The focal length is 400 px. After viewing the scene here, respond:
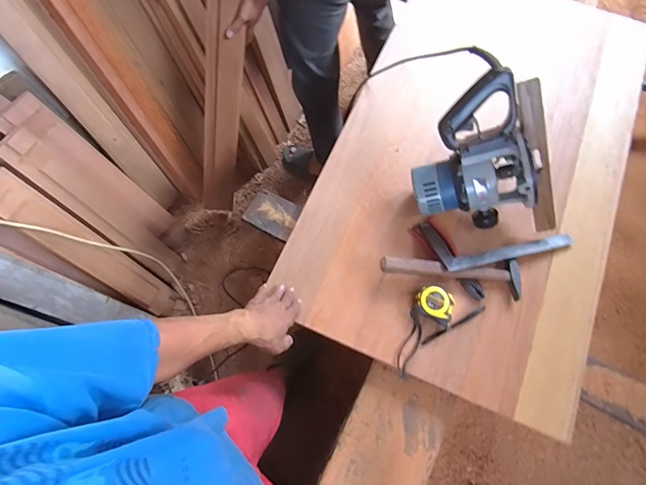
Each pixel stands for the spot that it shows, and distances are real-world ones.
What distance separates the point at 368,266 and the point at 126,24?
1024 mm

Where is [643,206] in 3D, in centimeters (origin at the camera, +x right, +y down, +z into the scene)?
(78.6, -8.9, 97.0)

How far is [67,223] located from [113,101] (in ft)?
1.431

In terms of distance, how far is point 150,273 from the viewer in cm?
135.6

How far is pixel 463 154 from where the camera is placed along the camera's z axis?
0.731 m

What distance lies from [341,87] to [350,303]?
1.455 meters

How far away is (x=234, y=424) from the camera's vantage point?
2.133ft

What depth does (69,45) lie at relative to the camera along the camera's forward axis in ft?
3.617

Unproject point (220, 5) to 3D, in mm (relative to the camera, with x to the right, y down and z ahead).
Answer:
(-262, -610, 1017)

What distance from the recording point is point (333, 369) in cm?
129.8

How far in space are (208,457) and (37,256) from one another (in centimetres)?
95.9

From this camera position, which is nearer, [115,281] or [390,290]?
[390,290]

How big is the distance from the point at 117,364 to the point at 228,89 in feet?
3.289

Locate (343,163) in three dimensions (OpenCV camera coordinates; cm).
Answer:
(4.5, -17.6, 88.5)

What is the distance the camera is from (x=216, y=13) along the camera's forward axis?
3.357ft

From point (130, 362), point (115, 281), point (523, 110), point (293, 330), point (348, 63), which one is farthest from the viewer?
point (348, 63)

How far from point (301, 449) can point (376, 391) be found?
611 mm

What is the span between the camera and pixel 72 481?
23.4 centimetres

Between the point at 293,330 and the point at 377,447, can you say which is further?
the point at 293,330

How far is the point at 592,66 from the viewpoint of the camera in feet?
3.237

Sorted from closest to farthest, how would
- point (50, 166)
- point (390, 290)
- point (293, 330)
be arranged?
point (390, 290), point (50, 166), point (293, 330)

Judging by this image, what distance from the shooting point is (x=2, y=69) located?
44.63 inches

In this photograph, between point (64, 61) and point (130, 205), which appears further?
point (130, 205)
